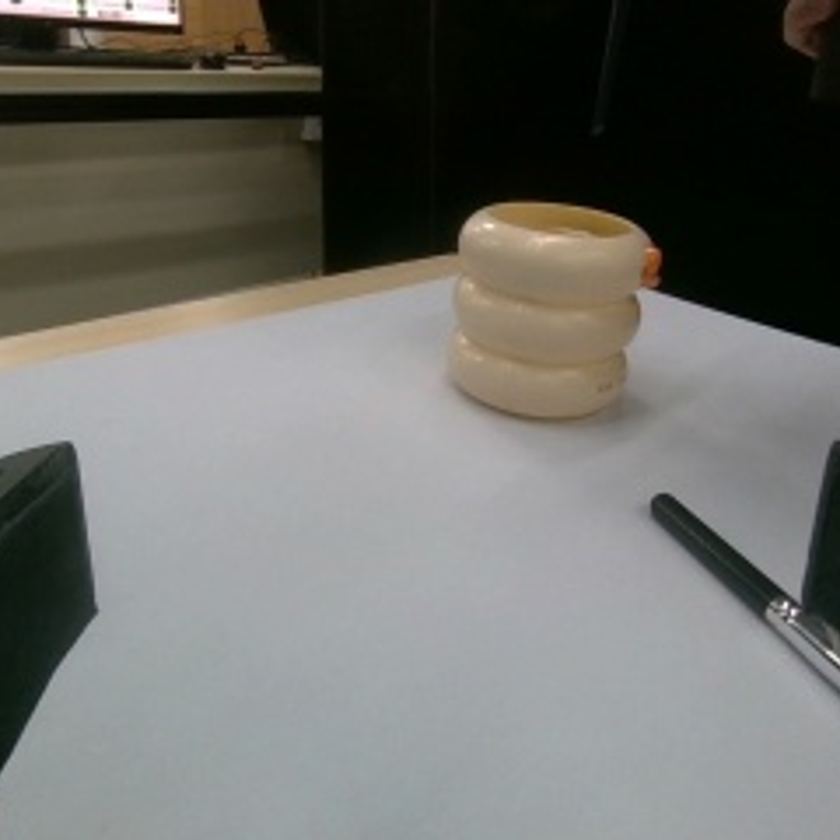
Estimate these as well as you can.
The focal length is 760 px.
**How wide should I open the fingers to get around the cream ribbed holder?**
roughly 9.5 cm

**Distance of the cream ribbed holder from the lens?**
roughly 36.7 cm

